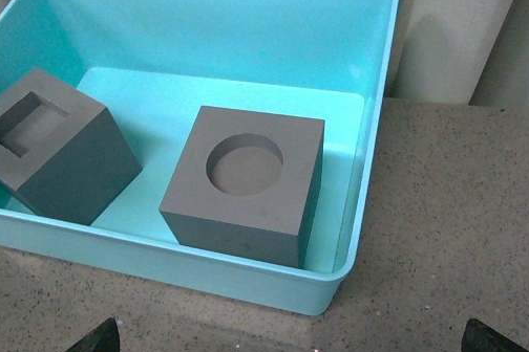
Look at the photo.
To bring the tool in line with the square-recess cube @ (53,145), nudge it left.
Aligning the claw with the blue box @ (165,48) in the end effector's frame takes 9.1 centimeters left and 2.6 centimeters up.
In the gripper's forward direction, the gap from the tips to the square-recess cube @ (53,145) measures 21.6 centimeters.
Ignoring sideways offset, the blue box @ (165,48) is ahead of the fingertips along the tool axis by 36.9 centimeters.
